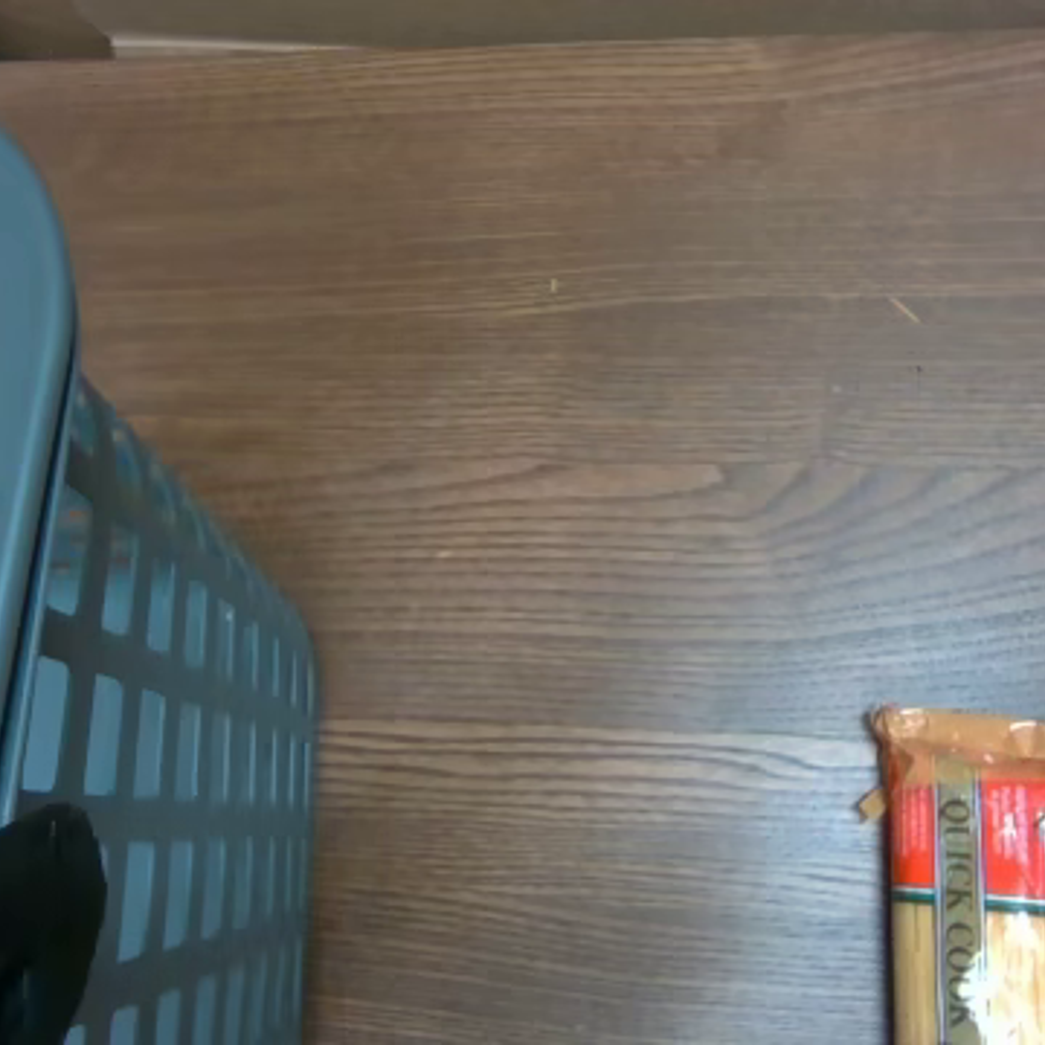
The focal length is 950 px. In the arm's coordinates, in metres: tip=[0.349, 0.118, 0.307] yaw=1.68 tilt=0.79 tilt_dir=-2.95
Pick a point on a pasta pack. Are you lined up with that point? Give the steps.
Pasta pack: pixel (1002, 811)
Where the gripper would land if lowered straight down: (643, 854)
Gap right in the picture ~ 0.136 m
Gap up in the picture ~ 0.017 m
Picture right, in the arm's axes = (cos(yaw), sin(yaw)) = (cos(1.68), sin(1.68)) = (-0.109, 0.994)
Picture up, in the arm's axes = (-sin(yaw), cos(yaw)) = (-0.994, -0.109)
Move = gap right * picture right + gap up * picture up = 0.136 * (-0.109, 0.994) + 0.017 * (-0.994, -0.109) = (-0.032, 0.133) m
Target = tip + move = (0.349, 0.118) + (-0.032, 0.133) = (0.317, 0.251) m
Length of the move = sqrt((-0.032)**2 + 0.133**2) = 0.137 m
Lined up (within 0.02 m)? 0.137 >= 0.02, so no
